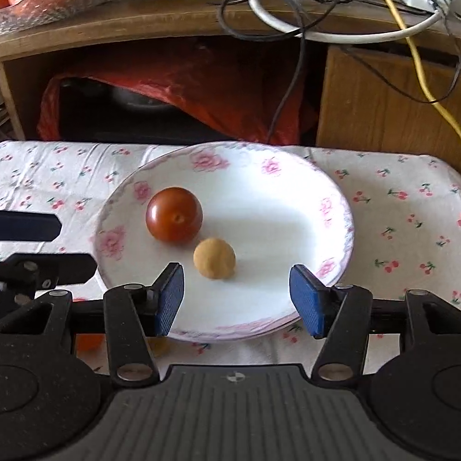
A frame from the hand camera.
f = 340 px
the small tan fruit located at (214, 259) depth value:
21.9 centimetres
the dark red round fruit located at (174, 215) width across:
4.1 centimetres
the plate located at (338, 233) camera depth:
22.8 centimetres
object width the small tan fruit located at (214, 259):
2.8 centimetres
